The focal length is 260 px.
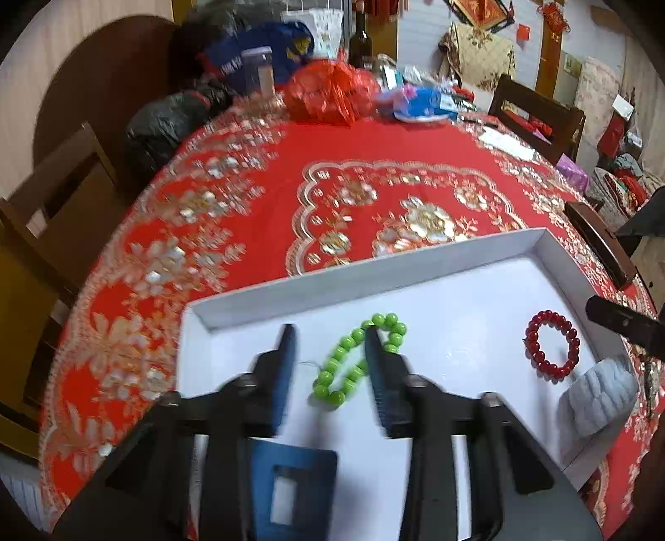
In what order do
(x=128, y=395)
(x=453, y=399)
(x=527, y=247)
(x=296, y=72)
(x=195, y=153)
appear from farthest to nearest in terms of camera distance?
(x=296, y=72)
(x=195, y=153)
(x=527, y=247)
(x=128, y=395)
(x=453, y=399)

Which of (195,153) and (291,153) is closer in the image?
(291,153)

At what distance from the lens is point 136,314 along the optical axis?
0.610 feet

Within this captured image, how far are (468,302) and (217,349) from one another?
7.71 inches

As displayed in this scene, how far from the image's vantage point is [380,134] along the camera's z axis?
1.357 ft

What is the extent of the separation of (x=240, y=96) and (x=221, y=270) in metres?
0.612

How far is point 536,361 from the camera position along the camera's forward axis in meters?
0.144

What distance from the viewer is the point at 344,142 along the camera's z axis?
1.277ft

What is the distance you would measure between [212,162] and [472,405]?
447 mm

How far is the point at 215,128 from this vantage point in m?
0.500

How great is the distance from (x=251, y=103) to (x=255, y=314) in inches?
24.11

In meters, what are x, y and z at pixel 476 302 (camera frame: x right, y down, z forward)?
(0.117, 0.025, 0.185)

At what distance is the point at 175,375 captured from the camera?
0.502 ft

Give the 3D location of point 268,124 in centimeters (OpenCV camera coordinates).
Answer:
(-13.3, -30.9, 47.3)

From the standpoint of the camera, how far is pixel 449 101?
0.552 meters

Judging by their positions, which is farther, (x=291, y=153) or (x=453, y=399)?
(x=291, y=153)

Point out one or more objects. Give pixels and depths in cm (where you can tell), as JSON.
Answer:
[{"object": "green bead bracelet", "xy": [356, 362]}, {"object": "white tray", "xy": [373, 275], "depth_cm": 18.0}]

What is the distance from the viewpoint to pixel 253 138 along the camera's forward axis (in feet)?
1.389
